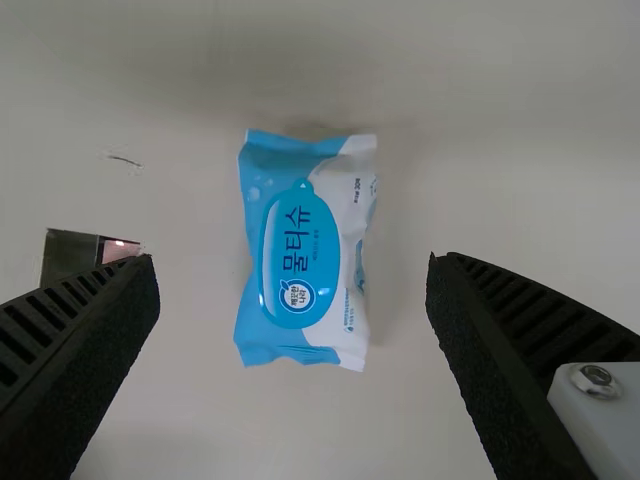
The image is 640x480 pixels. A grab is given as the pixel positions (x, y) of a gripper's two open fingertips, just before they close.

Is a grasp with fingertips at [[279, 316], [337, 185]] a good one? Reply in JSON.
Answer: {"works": false, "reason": "too_narrow"}

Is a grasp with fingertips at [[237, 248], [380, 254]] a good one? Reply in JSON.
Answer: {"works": true}

